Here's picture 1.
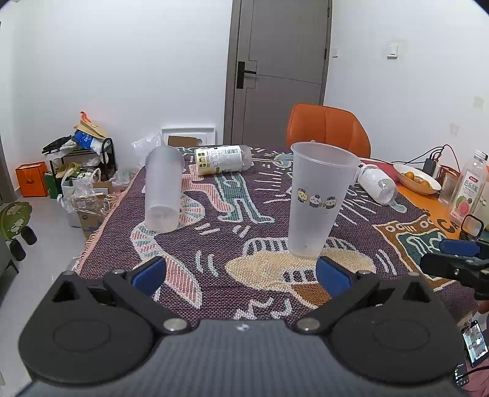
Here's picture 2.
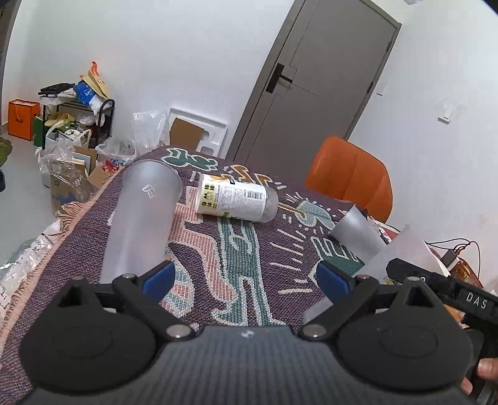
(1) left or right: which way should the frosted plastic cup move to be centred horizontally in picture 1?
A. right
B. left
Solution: B. left
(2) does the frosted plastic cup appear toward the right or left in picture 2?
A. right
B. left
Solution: B. left
